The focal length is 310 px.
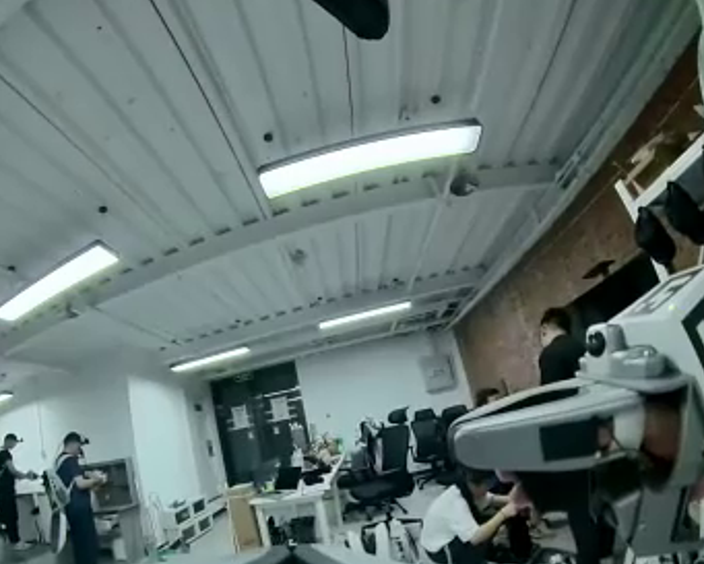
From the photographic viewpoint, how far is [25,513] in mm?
1895

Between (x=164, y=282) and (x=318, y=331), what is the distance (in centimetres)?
238.7

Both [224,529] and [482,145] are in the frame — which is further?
[224,529]

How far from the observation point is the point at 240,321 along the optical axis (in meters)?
3.935

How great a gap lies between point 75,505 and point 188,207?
2971 millimetres

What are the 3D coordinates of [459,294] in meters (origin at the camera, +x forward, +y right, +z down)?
(4.753, 1.582, 0.139)

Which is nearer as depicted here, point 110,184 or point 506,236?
point 110,184

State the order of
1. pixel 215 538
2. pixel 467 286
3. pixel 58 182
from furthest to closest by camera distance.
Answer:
1. pixel 467 286
2. pixel 215 538
3. pixel 58 182

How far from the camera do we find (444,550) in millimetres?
1508

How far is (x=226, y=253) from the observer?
7.576ft

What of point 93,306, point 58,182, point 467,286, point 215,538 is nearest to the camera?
point 58,182

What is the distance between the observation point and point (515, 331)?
3.605m

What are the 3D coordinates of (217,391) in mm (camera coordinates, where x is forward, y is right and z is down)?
(4059, -1937, 1536)

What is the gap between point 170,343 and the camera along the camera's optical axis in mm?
3858

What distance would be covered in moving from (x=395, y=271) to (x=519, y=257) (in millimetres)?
1363

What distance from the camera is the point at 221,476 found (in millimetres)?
3631

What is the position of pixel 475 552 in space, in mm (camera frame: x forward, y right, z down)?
(1406, 849, 1513)

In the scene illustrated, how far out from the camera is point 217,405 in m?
3.970

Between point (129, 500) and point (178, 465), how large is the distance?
36.34 inches

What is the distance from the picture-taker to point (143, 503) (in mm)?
2458

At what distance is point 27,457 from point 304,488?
4.372 m

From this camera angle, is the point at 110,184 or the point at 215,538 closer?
the point at 110,184

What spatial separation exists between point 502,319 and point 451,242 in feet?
3.889
